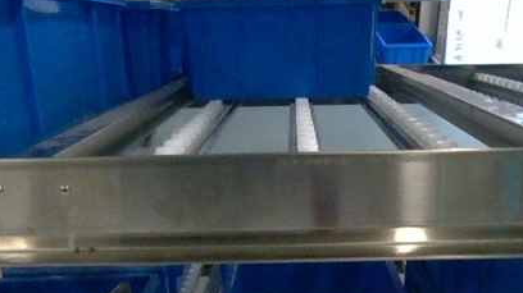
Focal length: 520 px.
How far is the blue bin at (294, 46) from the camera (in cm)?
89.6
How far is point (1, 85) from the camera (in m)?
0.483
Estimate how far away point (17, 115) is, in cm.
50.9
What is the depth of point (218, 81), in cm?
91.5
